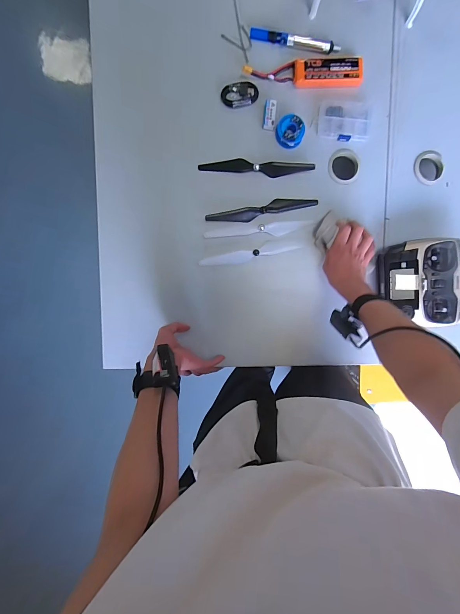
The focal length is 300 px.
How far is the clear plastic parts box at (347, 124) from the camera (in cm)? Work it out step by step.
Edges: (317, 122), (369, 122)
Actual span: about 10.7 cm
Span in the image = 369 - 317 = 52 px
Distance = focal length * actual span / span in the image = 300 * 10.7 / 52 = 61.7 cm
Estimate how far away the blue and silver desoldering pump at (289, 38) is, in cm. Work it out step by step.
Edges: (249, 33), (340, 49)
Actual span: about 18.3 cm
Span in the image = sqrt((340 - 249)^2 + (49 - 33)^2) = 92 px
Distance = focal length * actual span / span in the image = 300 * 18.3 / 92 = 59.7 cm
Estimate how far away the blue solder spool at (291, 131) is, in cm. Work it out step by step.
Edges: (290, 113), (290, 149)
Actual span: about 7.2 cm
Span in the image = 149 - 113 = 36 px
Distance = focal length * actual span / span in the image = 300 * 7.2 / 36 = 60.0 cm
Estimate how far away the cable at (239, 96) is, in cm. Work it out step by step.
Edges: (220, 94), (258, 94)
Actual span: about 7.7 cm
Span in the image = 258 - 220 = 38 px
Distance = focal length * actual span / span in the image = 300 * 7.7 / 38 = 60.8 cm
